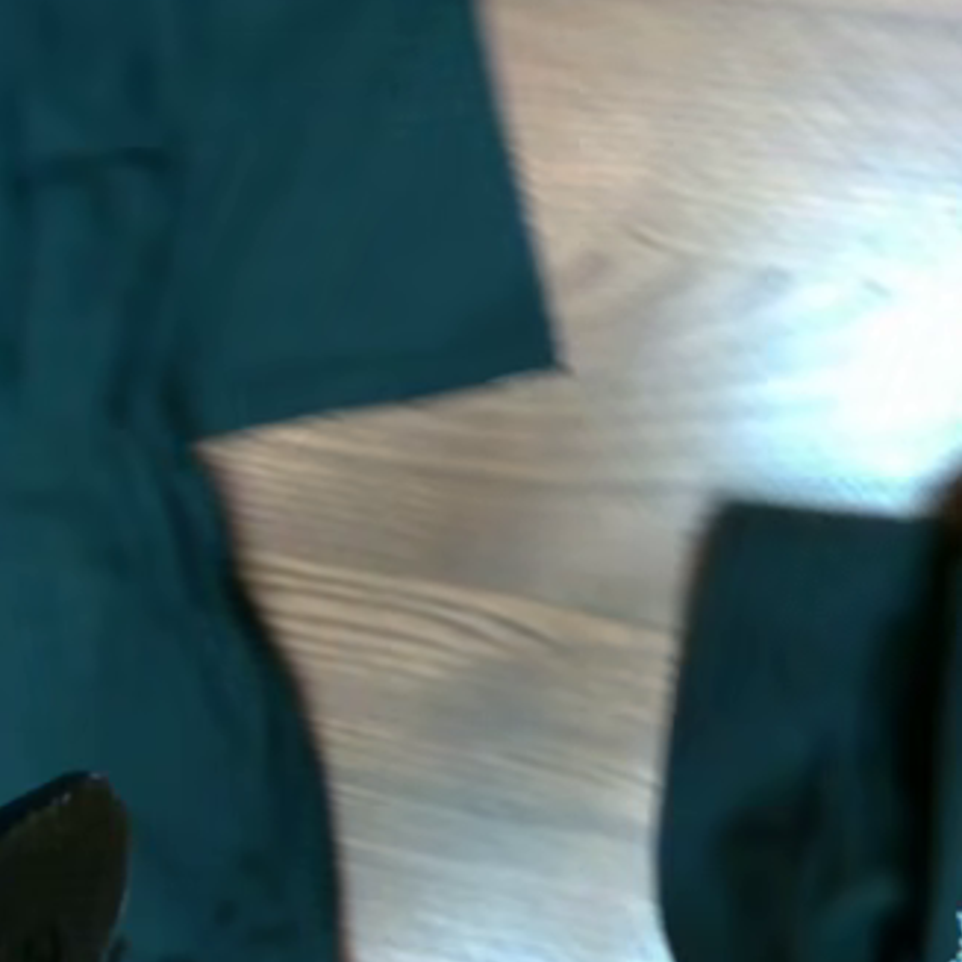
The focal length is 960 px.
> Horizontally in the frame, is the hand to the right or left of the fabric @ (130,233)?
right
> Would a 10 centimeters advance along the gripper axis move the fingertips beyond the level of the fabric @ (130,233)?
no
